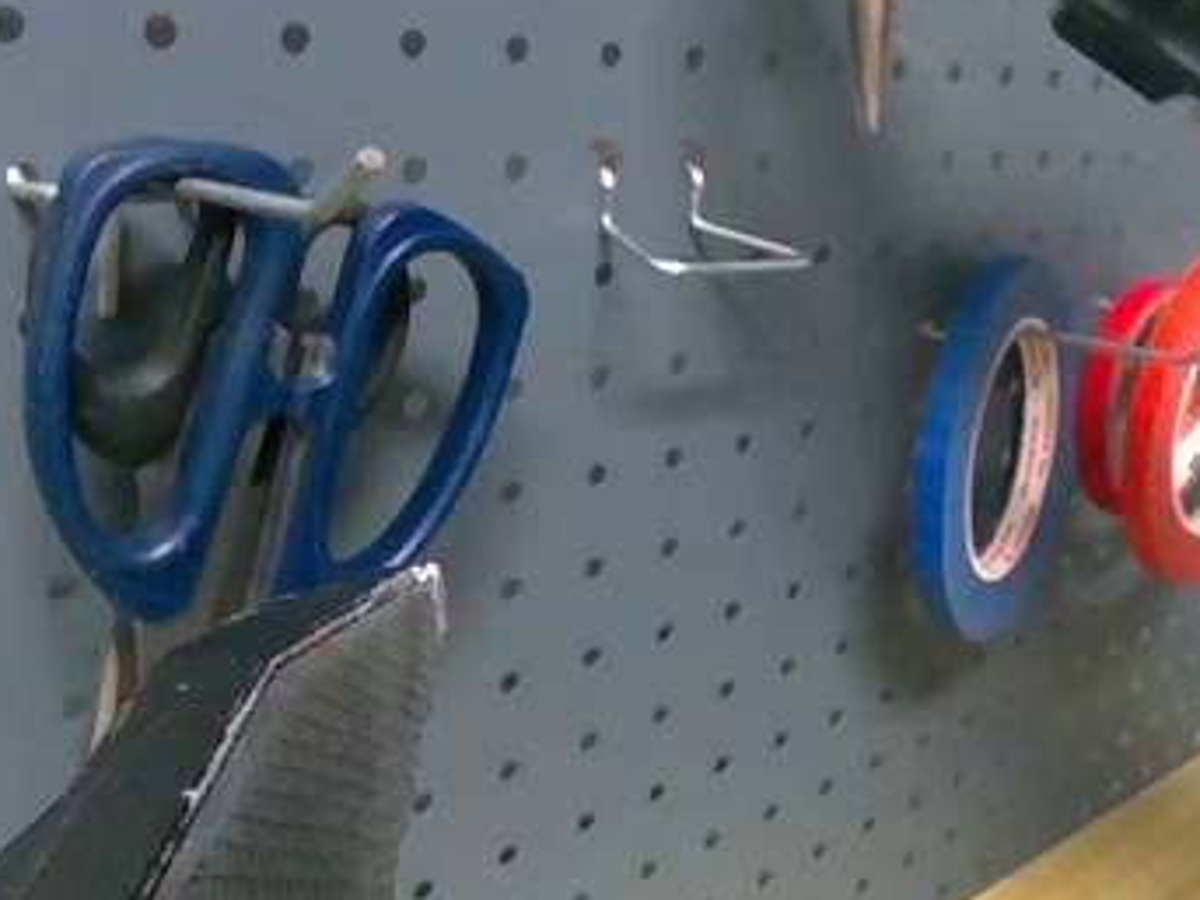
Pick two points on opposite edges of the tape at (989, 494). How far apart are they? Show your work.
Real size ≈ 11.4 cm
Opposite edges: (987, 639), (994, 261)
Size in pixels = sqrt((994 - 987)^2 + (639 - 261)^2) = 378 px
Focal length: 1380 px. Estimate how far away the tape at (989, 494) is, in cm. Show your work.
Depth = focal length * real size / size in pixels = 1380 * 11.4 / 378 = 41.6 cm
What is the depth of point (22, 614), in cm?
23.9
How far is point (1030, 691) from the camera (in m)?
0.501
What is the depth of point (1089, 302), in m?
0.450
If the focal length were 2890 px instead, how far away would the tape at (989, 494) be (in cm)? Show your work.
Depth = focal length * real size / size in pixels = 2890 * 11.4 / 378 = 87.2 cm
